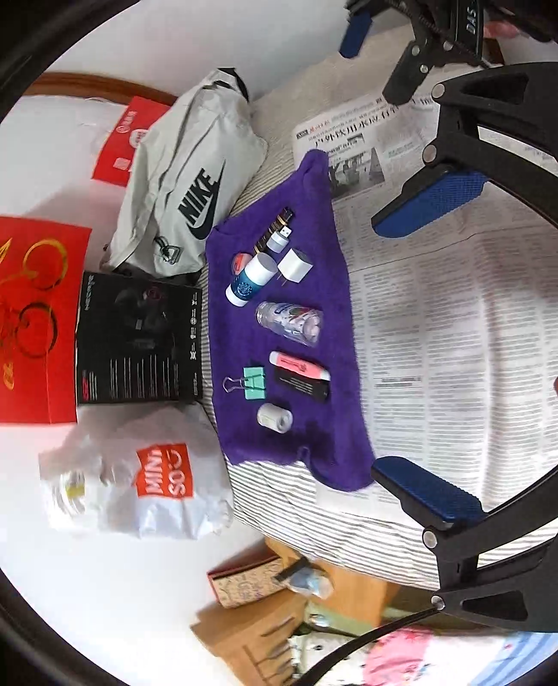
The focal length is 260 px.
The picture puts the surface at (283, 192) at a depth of 30.0 centimetres.
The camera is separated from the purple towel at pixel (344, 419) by 23.5 centimetres.
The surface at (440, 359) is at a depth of 20.8 centimetres.
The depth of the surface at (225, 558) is 51.8 centimetres.
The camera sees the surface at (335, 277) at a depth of 25.7 centimetres.
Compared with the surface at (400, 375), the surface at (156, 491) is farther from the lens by 6.0 centimetres.
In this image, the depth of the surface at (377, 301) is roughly 25.2 centimetres.
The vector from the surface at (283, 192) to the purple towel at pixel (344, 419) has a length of 28.2 centimetres.
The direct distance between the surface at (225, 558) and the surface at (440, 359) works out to 71.0 centimetres.
